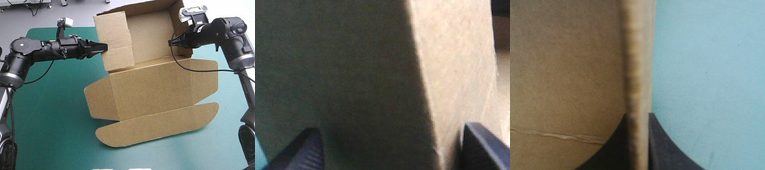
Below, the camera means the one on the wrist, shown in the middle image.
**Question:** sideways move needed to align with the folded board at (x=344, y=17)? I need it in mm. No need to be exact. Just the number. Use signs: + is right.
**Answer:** -14

